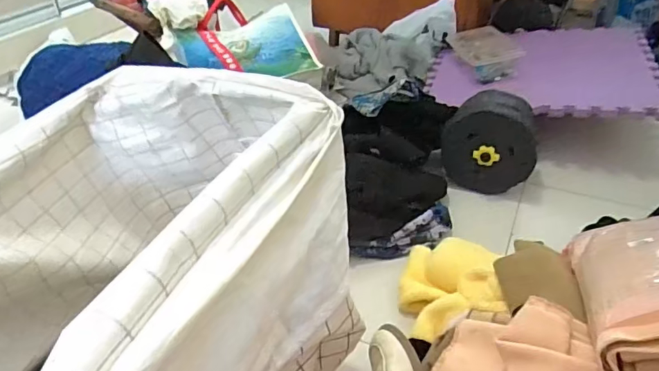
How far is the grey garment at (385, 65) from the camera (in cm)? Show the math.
Edge pixels: (336, 71), (436, 48)
Physical size ≈ 33.7 cm
Size in pixels = √((436 - 336)² + (71 - 48)²) = 103 px
Focal length ≈ 490 px
Depth = focal length × physical size / size in pixels = 490 × 33.7 / 103 = 160.3 cm
